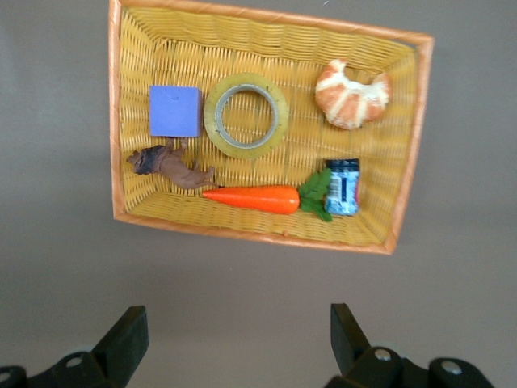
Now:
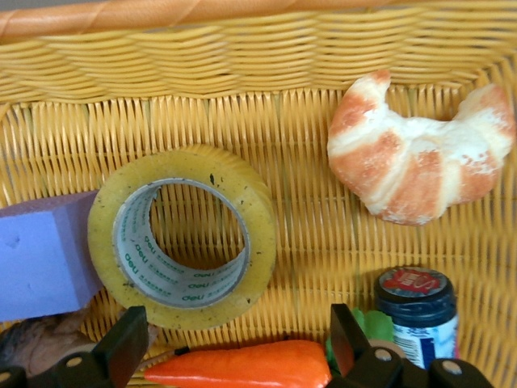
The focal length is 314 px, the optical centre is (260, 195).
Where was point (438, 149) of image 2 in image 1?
[359, 93]
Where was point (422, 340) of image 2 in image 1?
[342, 179]
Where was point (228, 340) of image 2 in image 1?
[247, 184]
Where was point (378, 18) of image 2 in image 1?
[343, 36]
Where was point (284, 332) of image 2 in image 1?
[277, 184]
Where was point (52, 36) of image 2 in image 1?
[219, 15]
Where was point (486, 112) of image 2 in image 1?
[380, 83]
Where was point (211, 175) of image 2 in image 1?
[267, 86]
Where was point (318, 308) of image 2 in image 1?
[296, 174]
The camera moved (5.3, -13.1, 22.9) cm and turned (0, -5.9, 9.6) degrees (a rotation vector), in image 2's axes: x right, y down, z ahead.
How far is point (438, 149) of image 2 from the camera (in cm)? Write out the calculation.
In image 1: (359, 93)
Lens distortion: small
Without the rotation = (359, 93) rotated by (0, 5.9, -9.6) degrees = (376, 71)
Parallax in y = 71 − 149 = -78 px
Pixels from centre = 71 − 195 = -124 px
Depth = (focal length × move down − pixels from centre × move ahead) / parallax = (314 × (-13.1) − (-124) × 22.9) / (-78) = (-4113.4 − (-2839.6)) / (-78) = -1273.8 / (-78) = 16.3 cm
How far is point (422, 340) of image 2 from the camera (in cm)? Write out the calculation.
In image 1: (342, 179)
Lens distortion: small
Without the rotation = (342, 179) rotated by (0, 5.9, -9.6) degrees = (373, 162)
Parallax in y = 162 − 340 = -178 px
Pixels from centre = 162 − 195 = -33 px
Depth = (focal length × move down − pixels from centre × move ahead) / parallax = (314 × (-13.1) − (-33) × 22.9) / (-178) = (-4113.4 − (-755.7)) / (-178) = -3357.7 / (-178) = 18.9 cm
